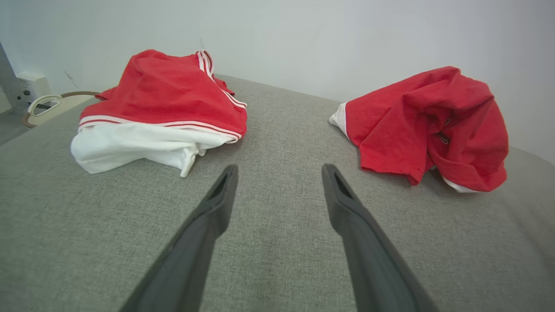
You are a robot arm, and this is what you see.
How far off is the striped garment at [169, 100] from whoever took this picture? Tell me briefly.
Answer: The striped garment at [169, 100] appears at a camera distance of 8.6 inches.
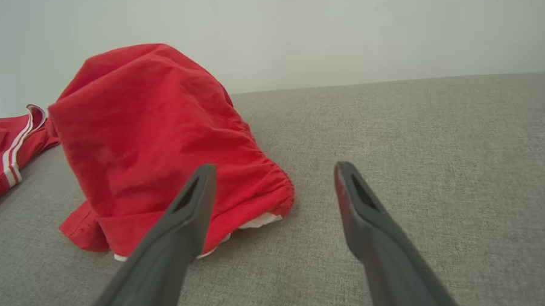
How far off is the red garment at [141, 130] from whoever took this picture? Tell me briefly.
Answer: The red garment at [141, 130] appears at a camera distance of 7.5 inches.
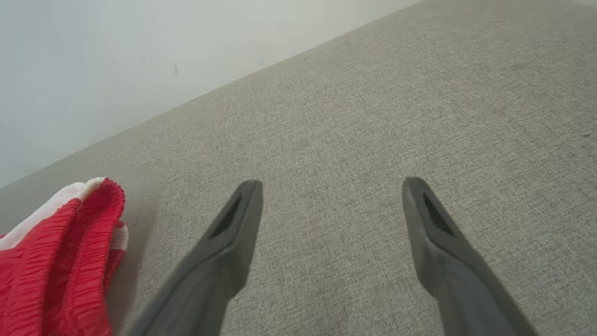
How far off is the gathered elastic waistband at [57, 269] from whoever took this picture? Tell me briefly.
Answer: The gathered elastic waistband at [57, 269] appears at a camera distance of 7.7 inches.
